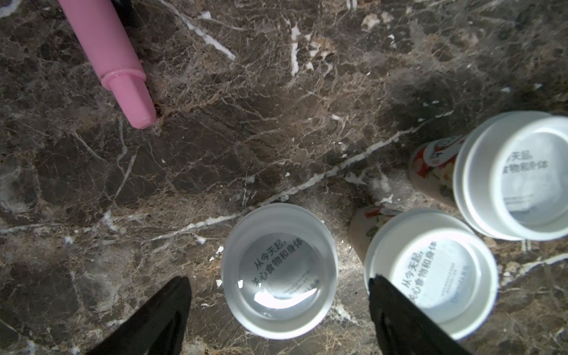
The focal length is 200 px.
1. Plotting raw top-origin pixel (x, y) centers on a standard y-up chart, which point sits nearer the chart's top, the yogurt cup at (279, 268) or the pink slim bottle at (93, 19)?
The yogurt cup
2. Suppose the image is rotated 180 degrees. Which of the yogurt cup or the pink slim bottle at (93, 19) would end up nearer the bottom edge?
The pink slim bottle
3. If a robot correctly reported which side of the yogurt cup the pink slim bottle at (93, 19) is on, what did it report, right or left?
Left
4. In a frame centered on the yogurt cup with image x pointing right, is the x coordinate of the pink slim bottle at (93, 19) positive or negative?
Negative
